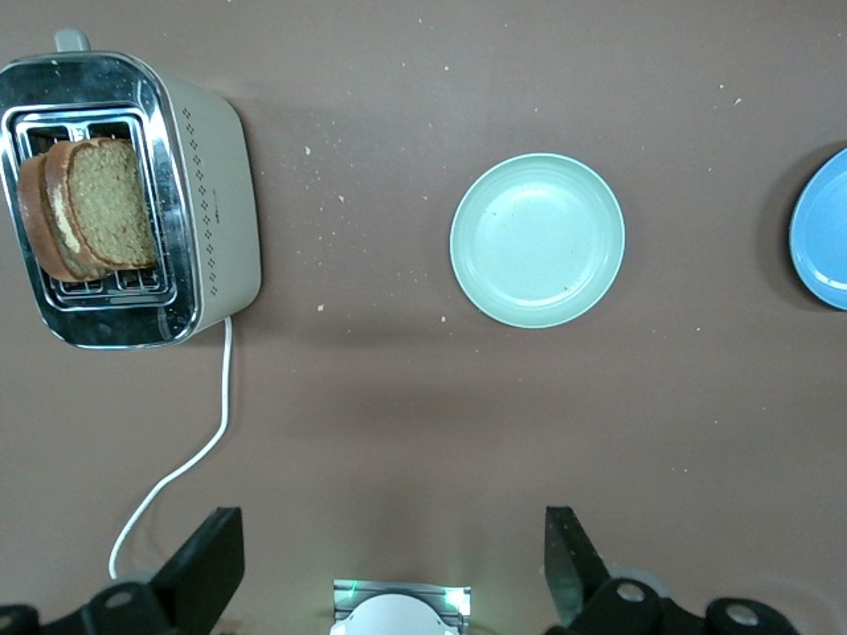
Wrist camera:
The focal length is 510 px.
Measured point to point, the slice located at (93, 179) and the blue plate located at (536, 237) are 43.7 centimeters apart.
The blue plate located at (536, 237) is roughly 19.6 centimeters across.
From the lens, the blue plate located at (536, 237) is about 59.6 centimeters away.
